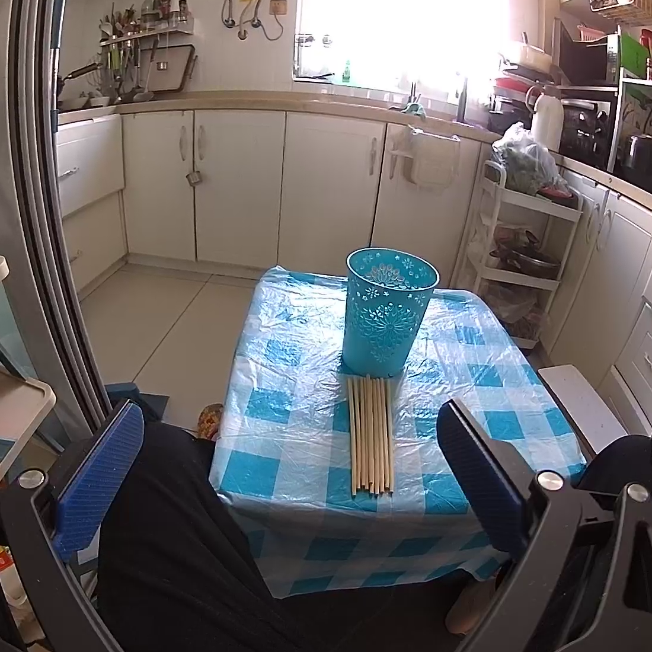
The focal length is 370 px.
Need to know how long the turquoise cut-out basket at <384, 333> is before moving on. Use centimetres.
About 19 centimetres.
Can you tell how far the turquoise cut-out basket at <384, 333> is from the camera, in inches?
About 19 inches.
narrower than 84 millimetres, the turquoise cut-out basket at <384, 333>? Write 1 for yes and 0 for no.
0
